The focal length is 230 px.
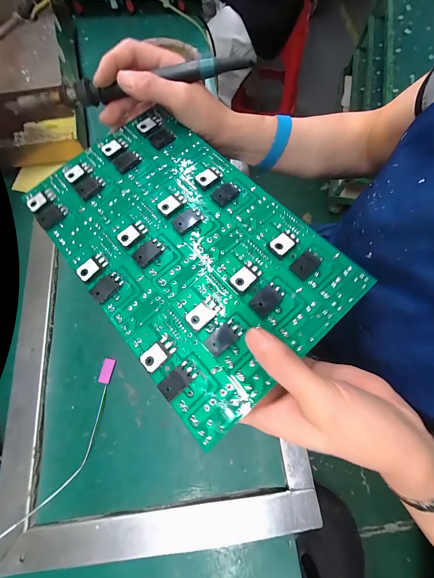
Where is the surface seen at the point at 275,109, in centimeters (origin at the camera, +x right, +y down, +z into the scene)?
(34.4, -105.9, 134.2)

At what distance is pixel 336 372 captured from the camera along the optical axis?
0.554 feet

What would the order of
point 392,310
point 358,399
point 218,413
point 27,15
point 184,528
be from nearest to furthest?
point 358,399, point 218,413, point 392,310, point 184,528, point 27,15

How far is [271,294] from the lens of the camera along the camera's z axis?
0.170m

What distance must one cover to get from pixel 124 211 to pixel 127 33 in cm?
46.7

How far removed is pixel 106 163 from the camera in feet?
0.745

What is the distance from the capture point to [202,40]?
401 mm

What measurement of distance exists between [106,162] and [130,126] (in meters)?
0.052

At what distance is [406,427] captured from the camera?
131 mm

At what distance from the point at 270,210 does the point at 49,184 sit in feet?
0.718

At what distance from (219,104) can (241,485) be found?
38.0 centimetres

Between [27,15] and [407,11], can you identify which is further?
[407,11]

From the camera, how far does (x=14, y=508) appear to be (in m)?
0.208

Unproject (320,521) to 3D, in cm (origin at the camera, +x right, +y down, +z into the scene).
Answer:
(9.3, 21.1, 20.6)

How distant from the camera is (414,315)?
0.163 m

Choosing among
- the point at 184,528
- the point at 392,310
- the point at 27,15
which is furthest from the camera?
the point at 27,15

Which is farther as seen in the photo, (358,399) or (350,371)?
(350,371)

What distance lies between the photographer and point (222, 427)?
0.498ft

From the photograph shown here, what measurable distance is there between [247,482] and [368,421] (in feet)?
0.510

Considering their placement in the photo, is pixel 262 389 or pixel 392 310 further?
pixel 392 310

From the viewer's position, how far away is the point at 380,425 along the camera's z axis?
0.127m

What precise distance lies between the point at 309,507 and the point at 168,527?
0.129 m

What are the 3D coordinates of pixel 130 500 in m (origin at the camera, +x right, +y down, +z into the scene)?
(-0.082, 0.199, 0.214)
